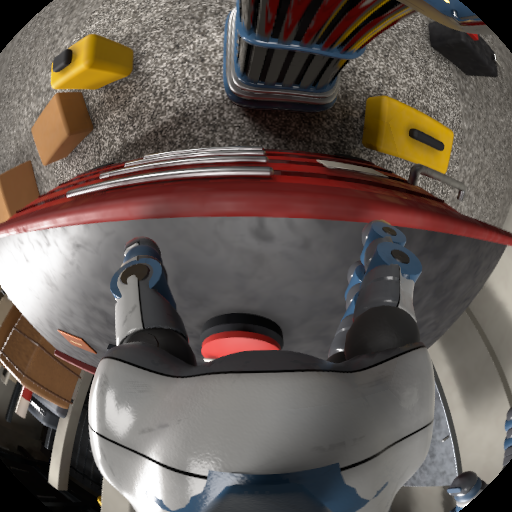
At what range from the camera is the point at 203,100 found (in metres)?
0.69

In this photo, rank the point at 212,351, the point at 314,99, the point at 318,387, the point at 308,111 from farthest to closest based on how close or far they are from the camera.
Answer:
1. the point at 308,111
2. the point at 314,99
3. the point at 212,351
4. the point at 318,387

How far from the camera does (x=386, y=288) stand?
2.10 inches

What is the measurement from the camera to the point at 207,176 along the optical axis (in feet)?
0.93

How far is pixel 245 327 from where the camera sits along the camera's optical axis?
22.6cm

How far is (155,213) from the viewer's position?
0.410ft

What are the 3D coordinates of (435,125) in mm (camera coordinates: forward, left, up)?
(519, -883, 642)

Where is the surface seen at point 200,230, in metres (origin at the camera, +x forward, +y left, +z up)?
(0.168, 0.049, 0.022)

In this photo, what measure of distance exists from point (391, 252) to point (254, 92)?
2.424 ft

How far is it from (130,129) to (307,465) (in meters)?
1.19

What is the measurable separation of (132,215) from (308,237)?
0.485 feet

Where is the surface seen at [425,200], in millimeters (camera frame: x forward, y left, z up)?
(309, -374, 123)

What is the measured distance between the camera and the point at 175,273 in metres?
0.20

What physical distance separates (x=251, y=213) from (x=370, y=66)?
1.14m

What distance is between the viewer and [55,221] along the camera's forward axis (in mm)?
121

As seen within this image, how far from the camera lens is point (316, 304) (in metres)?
0.23

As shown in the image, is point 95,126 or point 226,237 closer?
point 226,237

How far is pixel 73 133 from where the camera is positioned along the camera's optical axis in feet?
1.77

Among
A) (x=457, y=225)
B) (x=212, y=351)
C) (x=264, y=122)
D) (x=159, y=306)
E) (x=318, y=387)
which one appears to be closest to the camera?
(x=318, y=387)

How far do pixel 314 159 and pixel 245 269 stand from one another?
0.49 meters

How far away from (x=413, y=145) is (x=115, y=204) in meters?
1.09

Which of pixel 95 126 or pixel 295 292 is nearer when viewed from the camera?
pixel 295 292

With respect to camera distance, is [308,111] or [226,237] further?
[308,111]
